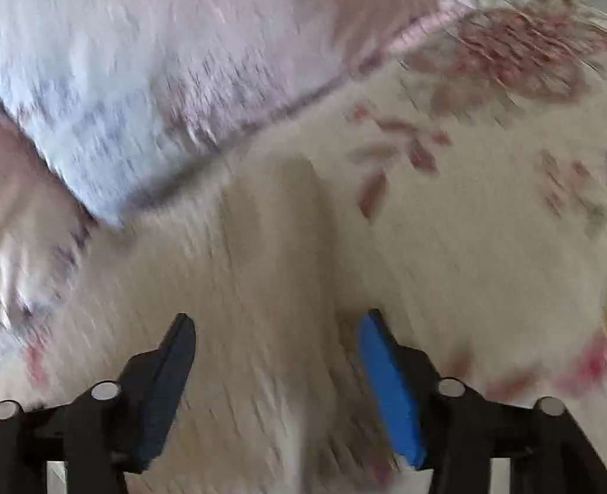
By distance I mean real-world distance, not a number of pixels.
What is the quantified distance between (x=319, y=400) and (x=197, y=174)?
0.267m

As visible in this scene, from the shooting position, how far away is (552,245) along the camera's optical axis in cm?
14.4

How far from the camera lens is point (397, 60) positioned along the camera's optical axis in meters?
0.275

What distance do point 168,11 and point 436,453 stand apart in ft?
1.012

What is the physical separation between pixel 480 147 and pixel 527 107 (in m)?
0.048

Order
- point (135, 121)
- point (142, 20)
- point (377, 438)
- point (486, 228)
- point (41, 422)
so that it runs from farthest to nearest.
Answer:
point (135, 121) > point (142, 20) > point (486, 228) > point (377, 438) > point (41, 422)

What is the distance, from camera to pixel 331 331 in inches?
7.20

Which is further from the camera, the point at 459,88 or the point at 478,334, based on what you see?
the point at 459,88

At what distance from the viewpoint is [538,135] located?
17.4cm

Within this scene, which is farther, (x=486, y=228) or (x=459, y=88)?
(x=459, y=88)

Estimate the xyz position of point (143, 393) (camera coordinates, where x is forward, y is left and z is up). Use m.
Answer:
(0.076, 0.038, -0.036)

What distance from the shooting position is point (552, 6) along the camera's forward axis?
20.2cm

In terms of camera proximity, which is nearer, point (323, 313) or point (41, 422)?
point (41, 422)

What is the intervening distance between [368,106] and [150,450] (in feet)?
0.875

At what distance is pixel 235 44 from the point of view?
0.253 meters

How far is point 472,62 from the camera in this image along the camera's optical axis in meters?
0.230

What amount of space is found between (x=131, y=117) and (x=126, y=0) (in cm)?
10.8

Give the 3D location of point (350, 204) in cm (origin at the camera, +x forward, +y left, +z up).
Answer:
(22.6, -3.0, 2.6)

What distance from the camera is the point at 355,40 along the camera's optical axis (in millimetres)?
273

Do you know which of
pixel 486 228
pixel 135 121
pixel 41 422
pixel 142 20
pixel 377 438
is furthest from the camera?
pixel 135 121

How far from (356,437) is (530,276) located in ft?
0.357

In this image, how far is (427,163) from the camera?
209 mm

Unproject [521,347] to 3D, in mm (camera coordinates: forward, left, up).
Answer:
(132, -94, -44)
